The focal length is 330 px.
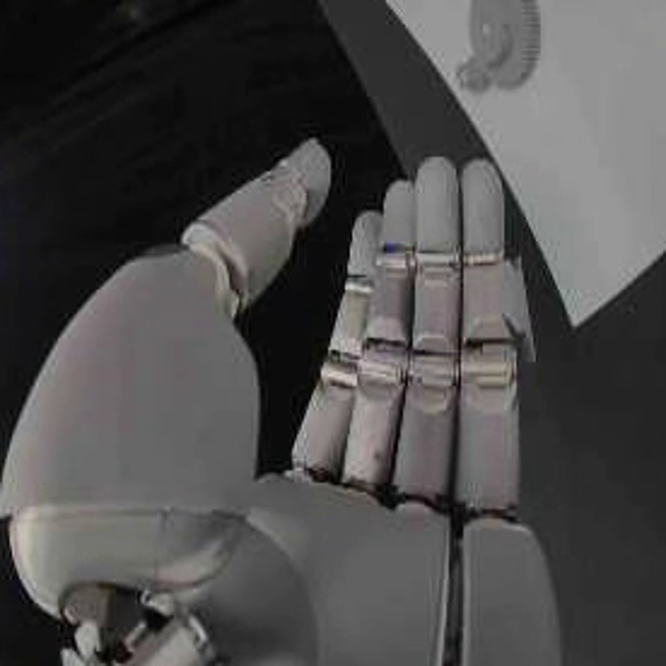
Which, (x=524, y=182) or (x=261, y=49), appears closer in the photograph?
(x=524, y=182)

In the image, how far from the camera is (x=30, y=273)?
72.0 cm

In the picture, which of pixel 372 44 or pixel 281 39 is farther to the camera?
pixel 281 39

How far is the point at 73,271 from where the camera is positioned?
72.2cm

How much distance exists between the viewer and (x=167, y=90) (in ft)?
2.863

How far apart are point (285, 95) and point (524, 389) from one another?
2.888 feet

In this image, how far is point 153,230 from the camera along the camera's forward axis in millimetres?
753

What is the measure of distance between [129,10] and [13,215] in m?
0.762

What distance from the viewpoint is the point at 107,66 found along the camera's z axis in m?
0.917

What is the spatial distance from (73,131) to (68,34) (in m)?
0.348

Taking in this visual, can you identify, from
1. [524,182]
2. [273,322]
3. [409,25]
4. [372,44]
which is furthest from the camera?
[273,322]

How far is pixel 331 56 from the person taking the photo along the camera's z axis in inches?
34.98

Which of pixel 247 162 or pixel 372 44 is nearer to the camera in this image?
pixel 372 44

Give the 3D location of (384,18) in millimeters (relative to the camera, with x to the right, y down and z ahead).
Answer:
(75, -298, 324)

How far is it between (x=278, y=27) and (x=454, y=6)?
100.7cm

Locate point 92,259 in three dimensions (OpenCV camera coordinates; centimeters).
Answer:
(-65.1, -15.1, 73.2)

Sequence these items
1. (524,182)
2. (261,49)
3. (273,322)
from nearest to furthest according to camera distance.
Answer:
(524,182) → (273,322) → (261,49)

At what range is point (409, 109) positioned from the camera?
36.5 centimetres

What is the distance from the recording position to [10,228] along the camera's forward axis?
758 millimetres

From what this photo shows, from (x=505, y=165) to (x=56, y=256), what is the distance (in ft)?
3.518

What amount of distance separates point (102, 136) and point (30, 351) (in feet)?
2.013

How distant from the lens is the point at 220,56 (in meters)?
0.901

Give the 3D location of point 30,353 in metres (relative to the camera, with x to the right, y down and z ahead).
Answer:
(-0.834, 0.072, 0.668)
